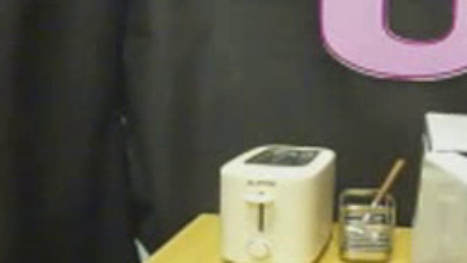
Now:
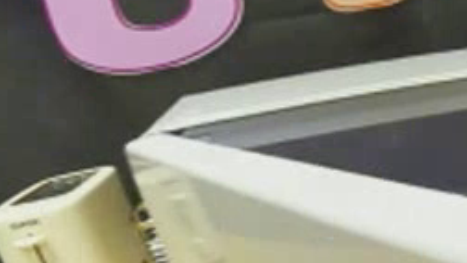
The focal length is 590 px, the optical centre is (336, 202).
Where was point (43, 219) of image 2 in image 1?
[278, 183]
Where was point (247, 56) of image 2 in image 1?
out of view
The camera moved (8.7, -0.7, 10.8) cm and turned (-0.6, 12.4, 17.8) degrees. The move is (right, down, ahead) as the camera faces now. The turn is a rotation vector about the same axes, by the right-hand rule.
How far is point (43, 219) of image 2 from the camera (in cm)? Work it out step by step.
In image 1: (278, 183)
Lens distortion: too large to triangulate
Depth by eye ≈ 55.5 cm
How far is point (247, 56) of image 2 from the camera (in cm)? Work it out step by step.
In image 1: out of view, so can't triangulate
Depth by eye ≈ 77.7 cm
